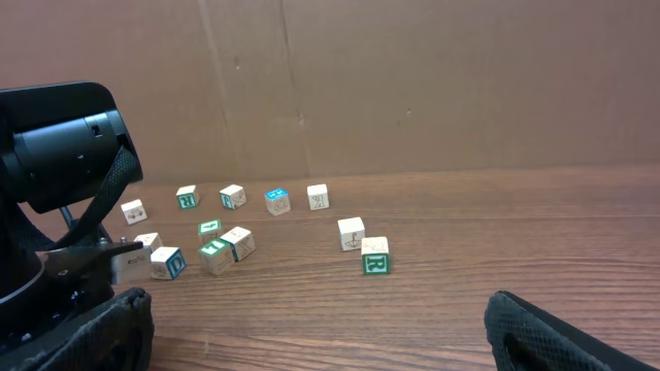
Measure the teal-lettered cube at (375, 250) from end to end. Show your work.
Real size ≈ 4.0 cm
Edge pixels: (374, 237), (377, 273)
Size in pixels = √((377 − 374)² + (273 − 237)²) = 36 px
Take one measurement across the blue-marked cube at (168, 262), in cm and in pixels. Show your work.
Real size ≈ 3.9 cm
Edge pixels: (168, 247), (168, 279)
Size in pixels = 279 − 247 = 32 px
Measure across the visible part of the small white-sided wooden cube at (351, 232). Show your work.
Real size ≈ 3.7 cm
Edge pixels: (350, 219), (354, 248)
Size in pixels = √((354 − 350)² + (248 − 219)²) = 29 px
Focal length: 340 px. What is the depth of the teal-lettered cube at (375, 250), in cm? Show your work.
Depth = focal length × real size / size in pixels = 340 × 4.0 / 36 = 37.8 cm
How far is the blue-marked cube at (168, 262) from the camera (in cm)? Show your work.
Depth = focal length × real size / size in pixels = 340 × 3.9 / 32 = 41.4 cm
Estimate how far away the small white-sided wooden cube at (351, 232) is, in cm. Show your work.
Depth = focal length × real size / size in pixels = 340 × 3.7 / 29 = 43.4 cm
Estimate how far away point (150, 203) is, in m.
0.646
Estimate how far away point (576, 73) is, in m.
0.511
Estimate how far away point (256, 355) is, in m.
0.303
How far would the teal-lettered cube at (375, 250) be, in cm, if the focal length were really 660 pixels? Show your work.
Depth = focal length × real size / size in pixels = 660 × 4.0 / 36 = 73.3 cm
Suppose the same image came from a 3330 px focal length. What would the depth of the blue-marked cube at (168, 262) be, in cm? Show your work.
Depth = focal length × real size / size in pixels = 3330 × 3.9 / 32 = 405.8 cm
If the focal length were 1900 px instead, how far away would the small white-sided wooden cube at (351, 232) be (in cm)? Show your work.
Depth = focal length × real size / size in pixels = 1900 × 3.7 / 29 = 242.4 cm
